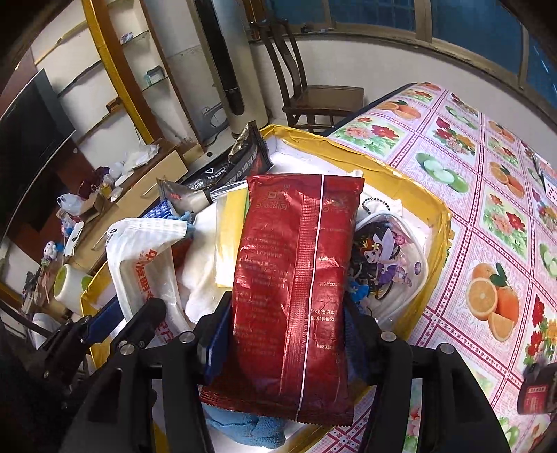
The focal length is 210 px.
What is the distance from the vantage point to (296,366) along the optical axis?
0.283 feet

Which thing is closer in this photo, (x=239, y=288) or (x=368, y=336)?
(x=368, y=336)

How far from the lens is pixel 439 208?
0.151m

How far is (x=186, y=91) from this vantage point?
4.426 feet

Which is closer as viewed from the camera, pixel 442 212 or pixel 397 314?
pixel 397 314

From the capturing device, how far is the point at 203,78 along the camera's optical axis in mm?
1362

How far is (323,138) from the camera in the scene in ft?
0.703

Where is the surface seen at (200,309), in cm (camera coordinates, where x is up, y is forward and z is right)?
(-4.8, 13.6, -5.8)

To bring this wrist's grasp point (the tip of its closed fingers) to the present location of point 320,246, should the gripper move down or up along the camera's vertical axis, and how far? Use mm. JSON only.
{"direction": "up", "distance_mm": 33}

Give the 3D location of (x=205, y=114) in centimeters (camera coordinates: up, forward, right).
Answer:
(114.7, 160.9, -71.6)

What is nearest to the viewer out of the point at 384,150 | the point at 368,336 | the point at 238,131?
the point at 368,336

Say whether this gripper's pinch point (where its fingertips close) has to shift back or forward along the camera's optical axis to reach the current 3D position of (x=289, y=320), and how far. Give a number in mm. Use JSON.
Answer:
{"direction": "back", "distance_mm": 35}

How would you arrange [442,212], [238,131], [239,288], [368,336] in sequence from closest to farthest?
[368,336]
[239,288]
[442,212]
[238,131]

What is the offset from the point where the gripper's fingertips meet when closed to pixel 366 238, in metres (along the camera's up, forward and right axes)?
(0.038, 0.010, 0.055)

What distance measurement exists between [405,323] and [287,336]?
0.088 meters

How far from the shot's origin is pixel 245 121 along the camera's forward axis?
158.5 centimetres

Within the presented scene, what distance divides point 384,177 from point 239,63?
1.655m

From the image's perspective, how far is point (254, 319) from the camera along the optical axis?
0.312ft

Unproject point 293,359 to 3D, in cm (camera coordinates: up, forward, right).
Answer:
(-5.4, 8.8, 0.4)

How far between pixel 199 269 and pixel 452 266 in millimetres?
224

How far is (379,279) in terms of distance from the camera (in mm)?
133

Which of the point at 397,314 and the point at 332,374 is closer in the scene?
the point at 332,374

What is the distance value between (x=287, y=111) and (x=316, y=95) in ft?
0.765

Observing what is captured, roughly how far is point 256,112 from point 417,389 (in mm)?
1909

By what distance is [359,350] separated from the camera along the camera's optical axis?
0.075 m

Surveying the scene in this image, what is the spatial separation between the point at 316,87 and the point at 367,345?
1420 millimetres

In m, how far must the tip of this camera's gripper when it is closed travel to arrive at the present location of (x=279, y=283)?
0.033
